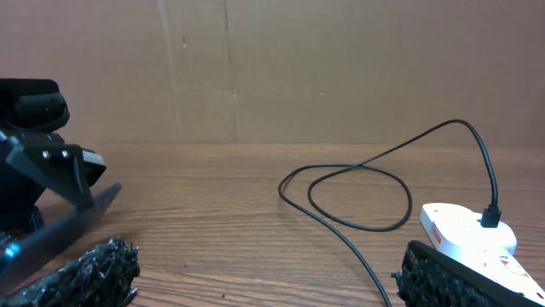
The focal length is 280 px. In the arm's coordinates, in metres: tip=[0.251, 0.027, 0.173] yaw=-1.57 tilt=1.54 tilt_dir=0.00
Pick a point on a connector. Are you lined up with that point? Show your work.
Connector: pixel (492, 212)
Where the gripper would land if lowered vertically: below the picture
Error right in the picture: about 0.234 m
Error up in the picture: about 0.168 m
Picture right, in the arm's axes = (cos(yaw), sin(yaw)) = (cos(-1.57), sin(-1.57)) = (0.001, -1.000)
Picture up, in the arm's axes = (-sin(yaw), cos(yaw)) = (1.000, 0.001)
Move = error right * picture right + error up * picture up = 0.234 * (0.001, -1.000) + 0.168 * (1.000, 0.001) = (0.168, -0.234) m
Target = tip + move = (0.251, 0.027) + (0.168, -0.234) = (0.419, -0.207) m
Length of the move = sqrt(0.168^2 + (-0.234)^2) = 0.288 m
Lined up (within 0.02 m)? 0.288 >= 0.02, so no
